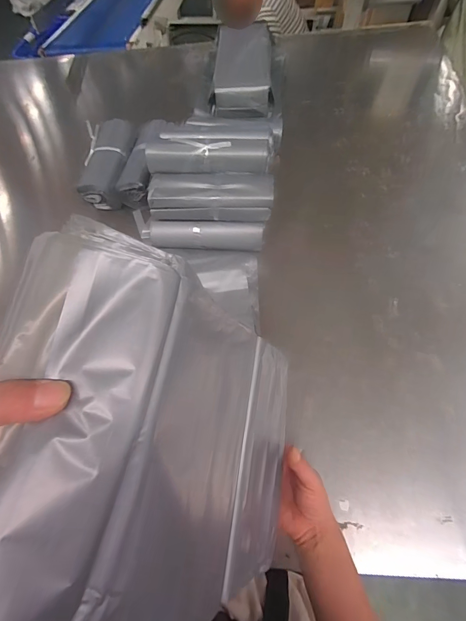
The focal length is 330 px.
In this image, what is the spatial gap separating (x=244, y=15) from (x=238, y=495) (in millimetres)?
1894

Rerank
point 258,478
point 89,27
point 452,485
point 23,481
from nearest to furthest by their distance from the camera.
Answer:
1. point 23,481
2. point 258,478
3. point 452,485
4. point 89,27

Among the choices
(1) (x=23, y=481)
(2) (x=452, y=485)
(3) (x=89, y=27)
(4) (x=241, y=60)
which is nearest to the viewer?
(1) (x=23, y=481)

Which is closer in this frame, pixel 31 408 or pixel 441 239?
pixel 31 408

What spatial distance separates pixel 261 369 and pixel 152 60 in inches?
45.89

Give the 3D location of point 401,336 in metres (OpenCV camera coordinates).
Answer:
(0.303, 0.046, 0.591)

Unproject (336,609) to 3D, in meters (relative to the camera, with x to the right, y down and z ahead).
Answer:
(0.106, 0.305, 0.339)

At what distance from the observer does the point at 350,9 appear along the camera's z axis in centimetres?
120.0

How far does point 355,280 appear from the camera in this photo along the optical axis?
2.091 feet

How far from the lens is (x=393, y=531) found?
462 millimetres

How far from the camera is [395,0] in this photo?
3.948 ft

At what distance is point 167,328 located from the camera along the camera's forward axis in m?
0.200

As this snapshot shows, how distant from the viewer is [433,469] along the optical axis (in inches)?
19.43

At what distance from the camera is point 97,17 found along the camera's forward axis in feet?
4.439

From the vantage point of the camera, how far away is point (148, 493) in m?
0.190

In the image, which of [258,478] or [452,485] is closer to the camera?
[258,478]

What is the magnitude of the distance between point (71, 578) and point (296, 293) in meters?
0.541

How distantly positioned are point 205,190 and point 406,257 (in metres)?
0.412

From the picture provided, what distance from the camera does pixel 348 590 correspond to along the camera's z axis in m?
0.347

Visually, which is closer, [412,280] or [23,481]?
[23,481]

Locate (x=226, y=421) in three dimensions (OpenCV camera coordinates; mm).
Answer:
(-5, 95, 283)

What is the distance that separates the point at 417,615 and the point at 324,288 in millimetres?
1205

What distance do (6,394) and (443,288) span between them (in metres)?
0.673
